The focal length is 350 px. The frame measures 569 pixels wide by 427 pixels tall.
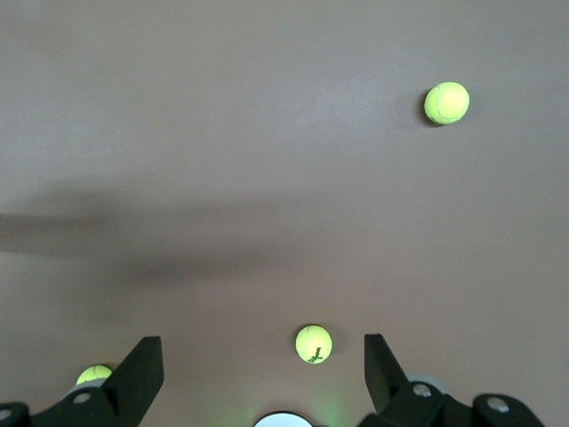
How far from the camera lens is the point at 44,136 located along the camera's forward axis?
622 millimetres

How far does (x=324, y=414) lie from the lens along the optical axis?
2.364ft

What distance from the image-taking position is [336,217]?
636 millimetres

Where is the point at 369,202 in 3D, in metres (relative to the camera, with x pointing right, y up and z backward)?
(0.151, 0.023, -0.629)

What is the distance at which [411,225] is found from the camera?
2.083ft

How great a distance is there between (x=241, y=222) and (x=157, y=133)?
219 millimetres

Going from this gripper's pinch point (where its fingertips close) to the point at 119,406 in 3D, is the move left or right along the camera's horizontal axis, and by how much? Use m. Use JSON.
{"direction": "left", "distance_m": 0.045}

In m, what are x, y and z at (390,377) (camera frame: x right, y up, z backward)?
(0.035, -0.055, -0.115)

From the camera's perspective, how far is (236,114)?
0.605m

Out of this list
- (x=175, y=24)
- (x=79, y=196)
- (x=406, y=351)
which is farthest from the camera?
(x=406, y=351)

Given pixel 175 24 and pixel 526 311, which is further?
pixel 526 311

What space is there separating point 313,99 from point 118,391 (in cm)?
55.8

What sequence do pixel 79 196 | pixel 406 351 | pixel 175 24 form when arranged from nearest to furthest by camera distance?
pixel 175 24, pixel 79 196, pixel 406 351

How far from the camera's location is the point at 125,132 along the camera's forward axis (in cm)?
61.7

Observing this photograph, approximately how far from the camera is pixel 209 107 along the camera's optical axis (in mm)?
604

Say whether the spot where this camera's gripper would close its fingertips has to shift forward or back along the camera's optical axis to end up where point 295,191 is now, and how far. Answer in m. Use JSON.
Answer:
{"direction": "forward", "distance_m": 0.465}

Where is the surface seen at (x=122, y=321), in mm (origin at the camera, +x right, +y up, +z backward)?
(-333, -216, -692)

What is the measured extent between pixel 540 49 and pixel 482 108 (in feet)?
0.413

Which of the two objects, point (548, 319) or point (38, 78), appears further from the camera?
point (548, 319)

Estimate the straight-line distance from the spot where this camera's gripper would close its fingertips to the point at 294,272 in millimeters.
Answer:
499

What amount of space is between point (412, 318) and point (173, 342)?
48.1 cm

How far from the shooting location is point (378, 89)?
0.590 metres

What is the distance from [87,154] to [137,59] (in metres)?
0.194

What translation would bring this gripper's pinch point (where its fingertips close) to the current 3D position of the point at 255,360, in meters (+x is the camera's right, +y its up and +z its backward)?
(-0.053, -0.238, -0.536)

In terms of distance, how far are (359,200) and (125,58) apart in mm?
481

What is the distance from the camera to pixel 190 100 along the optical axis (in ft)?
1.977
